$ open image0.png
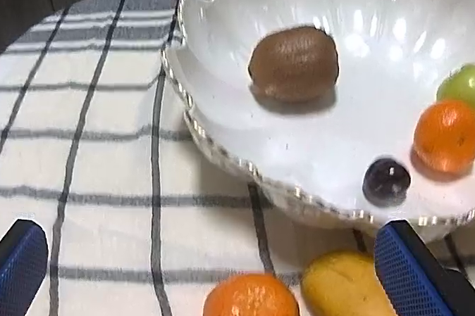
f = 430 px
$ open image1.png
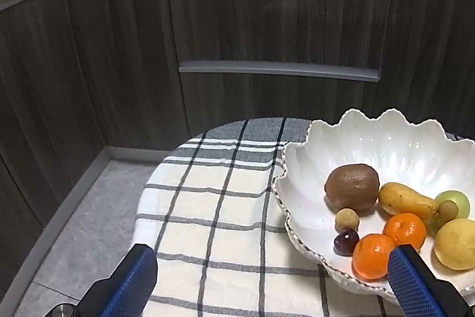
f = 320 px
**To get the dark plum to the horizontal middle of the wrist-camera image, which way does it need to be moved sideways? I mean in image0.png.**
Left

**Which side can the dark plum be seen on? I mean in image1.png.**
Right

